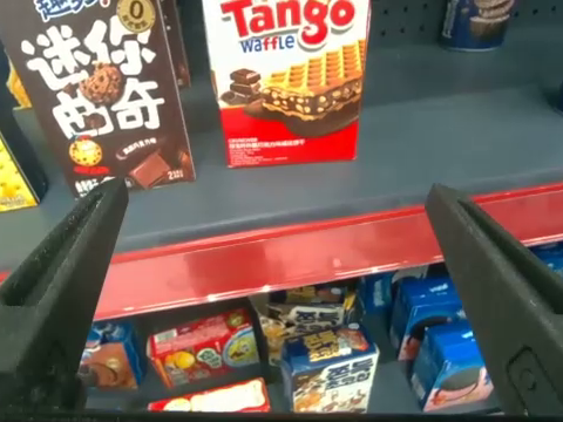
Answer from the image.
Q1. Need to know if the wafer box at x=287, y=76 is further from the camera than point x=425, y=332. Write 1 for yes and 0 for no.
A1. 0

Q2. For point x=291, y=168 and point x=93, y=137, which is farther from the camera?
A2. point x=291, y=168

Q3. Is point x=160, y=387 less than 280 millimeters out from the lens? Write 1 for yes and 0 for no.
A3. 0

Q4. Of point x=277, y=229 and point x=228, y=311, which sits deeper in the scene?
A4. point x=228, y=311

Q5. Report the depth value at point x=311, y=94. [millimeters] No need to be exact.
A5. 261

